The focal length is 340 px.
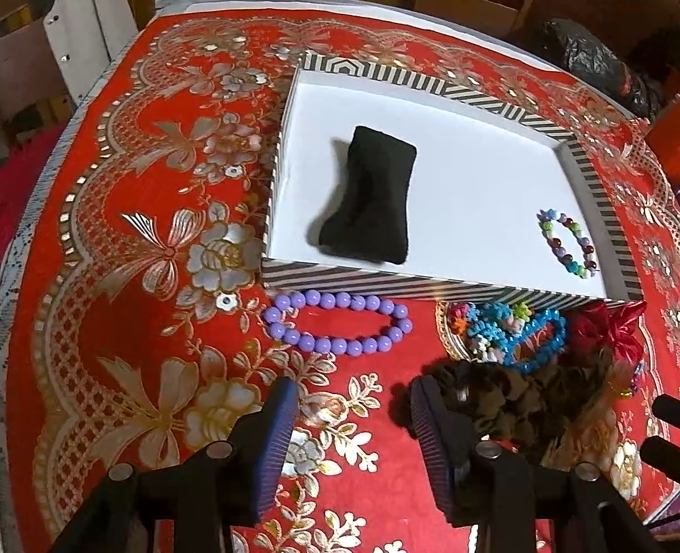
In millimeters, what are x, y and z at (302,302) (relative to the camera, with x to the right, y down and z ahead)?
(-22, 15, 199)

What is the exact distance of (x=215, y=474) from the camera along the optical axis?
66 millimetres

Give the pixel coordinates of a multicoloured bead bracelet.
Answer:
(569, 244)

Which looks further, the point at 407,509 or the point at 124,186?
the point at 124,186

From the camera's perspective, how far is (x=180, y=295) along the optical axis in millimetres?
191

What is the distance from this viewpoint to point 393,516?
0.156 metres

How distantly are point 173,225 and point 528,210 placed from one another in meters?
0.297

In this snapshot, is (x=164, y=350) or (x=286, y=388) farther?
(x=164, y=350)

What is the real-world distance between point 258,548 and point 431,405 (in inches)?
5.28

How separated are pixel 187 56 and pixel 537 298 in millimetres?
423

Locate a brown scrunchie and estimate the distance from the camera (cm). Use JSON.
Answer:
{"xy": [500, 397], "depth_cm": 16.4}

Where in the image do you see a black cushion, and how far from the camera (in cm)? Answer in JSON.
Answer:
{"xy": [369, 197], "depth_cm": 21.1}

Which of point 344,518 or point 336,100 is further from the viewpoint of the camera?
point 336,100

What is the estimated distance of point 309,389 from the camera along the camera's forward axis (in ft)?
0.597

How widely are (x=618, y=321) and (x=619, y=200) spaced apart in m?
0.249

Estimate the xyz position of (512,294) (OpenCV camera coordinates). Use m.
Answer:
(0.111, 0.010, 0.201)

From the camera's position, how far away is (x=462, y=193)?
0.885 ft

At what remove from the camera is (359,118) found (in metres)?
0.287

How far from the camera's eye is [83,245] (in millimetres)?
191

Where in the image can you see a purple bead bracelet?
[339,322]

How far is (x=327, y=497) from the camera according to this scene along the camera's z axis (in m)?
0.156
